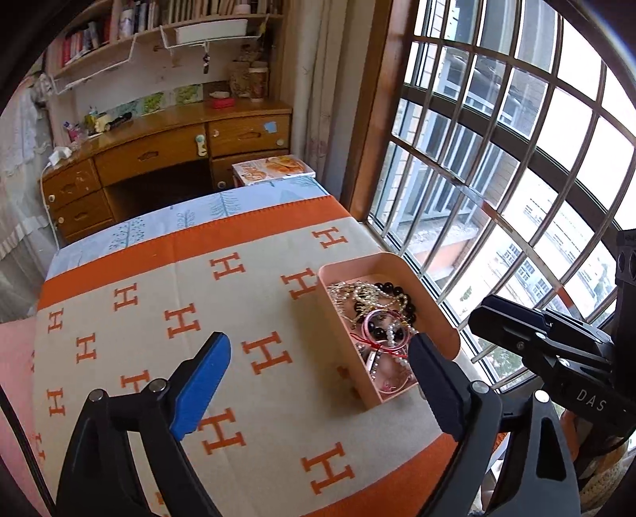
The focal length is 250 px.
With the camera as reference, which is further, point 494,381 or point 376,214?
point 376,214

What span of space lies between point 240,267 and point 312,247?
0.386 feet

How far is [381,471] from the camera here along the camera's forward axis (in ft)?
0.611

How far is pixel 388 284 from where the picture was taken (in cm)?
33.7

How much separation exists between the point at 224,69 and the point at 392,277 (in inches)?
54.23

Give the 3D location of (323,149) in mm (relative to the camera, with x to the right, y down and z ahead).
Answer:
(31, -521, 965)

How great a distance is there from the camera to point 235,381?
0.791 feet

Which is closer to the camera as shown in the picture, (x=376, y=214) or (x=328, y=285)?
(x=328, y=285)

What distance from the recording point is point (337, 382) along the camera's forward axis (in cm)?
25.4

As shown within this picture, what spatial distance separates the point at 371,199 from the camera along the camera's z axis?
0.964m

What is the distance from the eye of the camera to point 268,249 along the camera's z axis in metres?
0.379

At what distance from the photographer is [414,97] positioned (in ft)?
1.941

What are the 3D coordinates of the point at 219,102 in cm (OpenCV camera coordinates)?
(-40.9, -70.5, 79.5)

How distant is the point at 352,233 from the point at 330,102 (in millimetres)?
699

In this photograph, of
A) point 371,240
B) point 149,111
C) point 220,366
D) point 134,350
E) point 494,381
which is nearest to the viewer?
point 220,366

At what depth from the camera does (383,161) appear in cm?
82.1

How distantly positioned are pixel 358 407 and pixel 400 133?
0.850 metres

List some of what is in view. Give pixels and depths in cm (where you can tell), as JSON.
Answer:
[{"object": "orange-and-cream H-patterned blanket", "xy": [190, 286], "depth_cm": 31.6}, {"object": "barred window", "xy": [516, 167]}]
